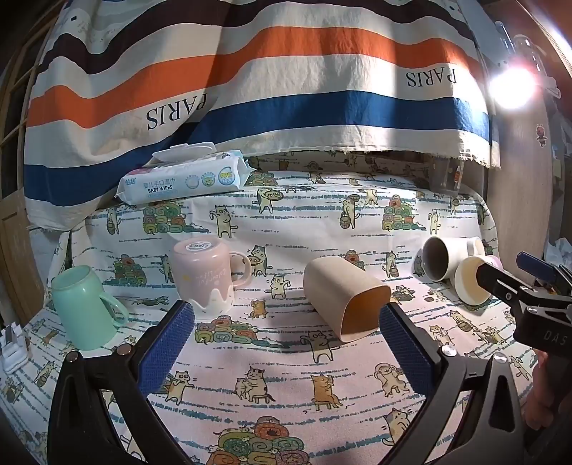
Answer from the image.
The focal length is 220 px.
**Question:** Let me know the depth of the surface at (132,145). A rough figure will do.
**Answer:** 26 cm.

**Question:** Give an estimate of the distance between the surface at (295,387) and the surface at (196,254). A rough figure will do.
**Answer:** 18 cm.

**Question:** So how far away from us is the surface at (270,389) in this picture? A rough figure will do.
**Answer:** 17 cm.

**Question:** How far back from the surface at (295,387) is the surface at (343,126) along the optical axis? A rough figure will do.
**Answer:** 16 cm.

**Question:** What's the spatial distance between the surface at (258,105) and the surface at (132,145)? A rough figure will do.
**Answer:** 22 cm.

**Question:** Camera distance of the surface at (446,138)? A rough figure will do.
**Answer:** 29 cm.

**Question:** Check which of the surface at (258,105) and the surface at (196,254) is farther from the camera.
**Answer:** The surface at (258,105).

